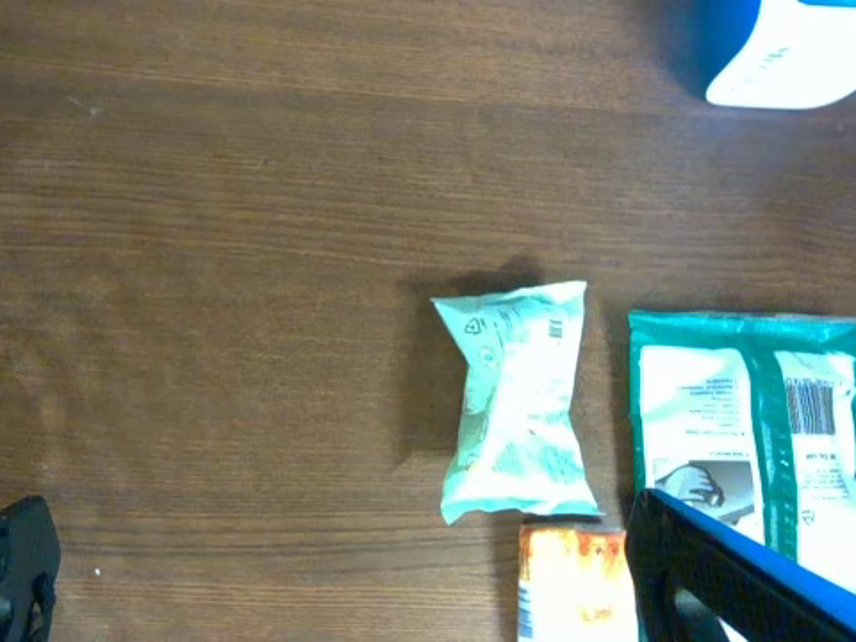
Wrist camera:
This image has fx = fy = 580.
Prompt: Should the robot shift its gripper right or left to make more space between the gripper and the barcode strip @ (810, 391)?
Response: left

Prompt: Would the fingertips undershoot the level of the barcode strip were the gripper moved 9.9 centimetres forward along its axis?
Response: yep

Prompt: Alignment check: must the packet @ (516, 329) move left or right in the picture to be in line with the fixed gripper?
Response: left

